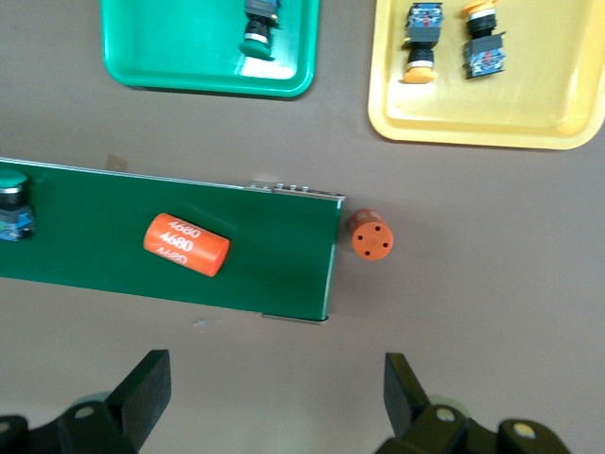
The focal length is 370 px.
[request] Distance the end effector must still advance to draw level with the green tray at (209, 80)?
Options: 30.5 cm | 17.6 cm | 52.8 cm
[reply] 30.5 cm
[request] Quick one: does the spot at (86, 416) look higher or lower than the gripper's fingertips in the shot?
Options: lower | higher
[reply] lower
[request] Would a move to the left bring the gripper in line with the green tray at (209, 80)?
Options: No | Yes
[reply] Yes
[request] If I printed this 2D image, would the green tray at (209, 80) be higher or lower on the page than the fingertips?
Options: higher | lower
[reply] higher
